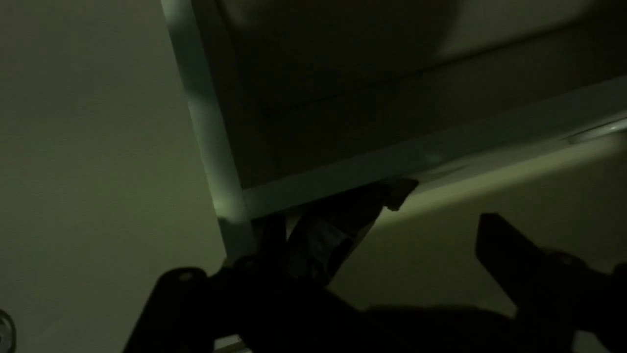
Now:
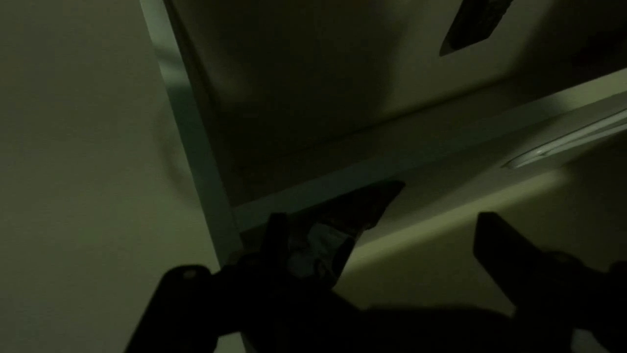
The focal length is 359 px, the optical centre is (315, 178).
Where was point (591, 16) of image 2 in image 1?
out of view
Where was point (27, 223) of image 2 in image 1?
[51, 158]
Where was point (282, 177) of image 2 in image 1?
[308, 125]
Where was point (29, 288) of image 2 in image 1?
[57, 220]
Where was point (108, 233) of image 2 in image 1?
[130, 173]
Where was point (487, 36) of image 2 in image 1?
out of view
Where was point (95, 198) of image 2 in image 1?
[115, 137]
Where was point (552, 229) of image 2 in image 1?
[596, 200]
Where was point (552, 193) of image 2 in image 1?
[604, 161]
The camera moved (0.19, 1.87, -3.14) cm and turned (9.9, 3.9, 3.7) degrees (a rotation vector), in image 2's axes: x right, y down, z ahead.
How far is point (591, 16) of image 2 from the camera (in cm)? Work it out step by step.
In image 1: out of view, so can't triangulate
Depth: about 56.0 cm
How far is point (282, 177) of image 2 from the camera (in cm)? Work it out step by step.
In image 1: (308, 125)
Lens distortion: small
With the camera's turn undone = (308, 125) rotated by (-9.9, -3.9, -3.7) degrees = (282, 189)
Disparity in y = 189 - 177 = 12 px
Pixels from centre = 189 - 178 = 11 px
Depth = (focal length * move down - pixels from centre * move ahead) / disparity = (359 * 1.87 - 11 * (-3.14)) / 12 = (671.33 - (-34.54)) / 12 = 705.87 / 12 = 58.8 cm
